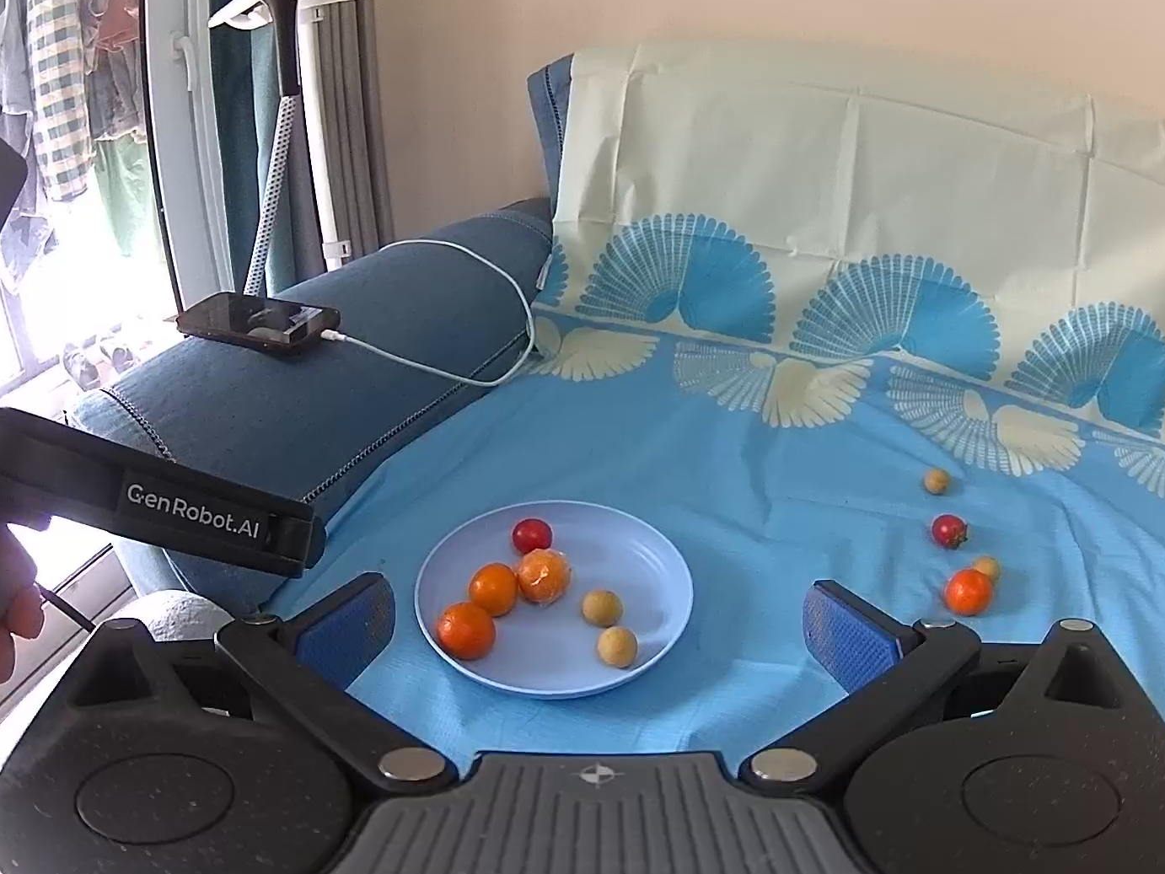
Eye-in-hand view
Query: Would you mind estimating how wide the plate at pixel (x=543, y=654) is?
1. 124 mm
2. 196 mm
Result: 2
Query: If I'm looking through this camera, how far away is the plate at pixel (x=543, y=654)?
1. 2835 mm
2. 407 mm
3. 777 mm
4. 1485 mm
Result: 2
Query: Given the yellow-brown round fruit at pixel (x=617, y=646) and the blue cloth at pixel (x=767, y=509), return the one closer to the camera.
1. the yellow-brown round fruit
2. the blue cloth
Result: 1
